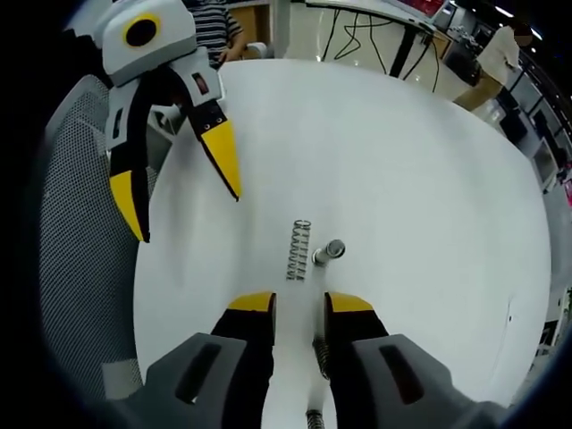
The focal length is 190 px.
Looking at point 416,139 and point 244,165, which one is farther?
point 416,139

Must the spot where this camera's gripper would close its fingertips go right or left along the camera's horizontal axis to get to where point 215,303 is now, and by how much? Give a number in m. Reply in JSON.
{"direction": "left", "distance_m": 0.074}

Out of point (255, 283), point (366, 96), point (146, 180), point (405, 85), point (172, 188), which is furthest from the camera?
point (405, 85)

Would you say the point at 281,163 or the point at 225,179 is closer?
the point at 225,179

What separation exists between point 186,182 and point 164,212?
0.141 ft

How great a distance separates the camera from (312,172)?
7.71 inches

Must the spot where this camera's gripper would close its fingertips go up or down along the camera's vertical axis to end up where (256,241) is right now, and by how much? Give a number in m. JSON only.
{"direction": "up", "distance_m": 0.034}

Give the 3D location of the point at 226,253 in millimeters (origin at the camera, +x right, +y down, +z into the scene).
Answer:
(-61, 39, 165)

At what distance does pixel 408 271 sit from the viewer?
16.0 centimetres

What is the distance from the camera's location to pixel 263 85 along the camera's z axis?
0.827ft

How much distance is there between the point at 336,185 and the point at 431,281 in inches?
5.99

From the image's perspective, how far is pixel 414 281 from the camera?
0.512 ft

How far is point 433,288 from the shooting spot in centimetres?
15.2

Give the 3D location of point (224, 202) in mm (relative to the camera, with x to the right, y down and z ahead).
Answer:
(-68, -9, 182)

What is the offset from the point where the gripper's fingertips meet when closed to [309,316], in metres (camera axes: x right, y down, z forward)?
(0.011, 0.031, 0.021)

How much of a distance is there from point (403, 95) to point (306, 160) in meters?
0.265

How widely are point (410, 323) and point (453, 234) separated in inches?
4.89

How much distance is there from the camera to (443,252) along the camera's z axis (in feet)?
0.545

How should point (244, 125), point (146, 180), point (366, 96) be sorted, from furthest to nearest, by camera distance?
point (366, 96) → point (244, 125) → point (146, 180)

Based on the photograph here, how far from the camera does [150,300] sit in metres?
0.143

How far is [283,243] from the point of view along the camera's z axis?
0.170m

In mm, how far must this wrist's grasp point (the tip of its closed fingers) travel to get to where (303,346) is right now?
59

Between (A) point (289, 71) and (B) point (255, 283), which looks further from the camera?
(A) point (289, 71)

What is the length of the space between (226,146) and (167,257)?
0.136m

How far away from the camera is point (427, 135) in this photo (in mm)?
229

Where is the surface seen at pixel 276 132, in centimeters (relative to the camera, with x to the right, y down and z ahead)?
(-1.9, -9.5, 21.5)
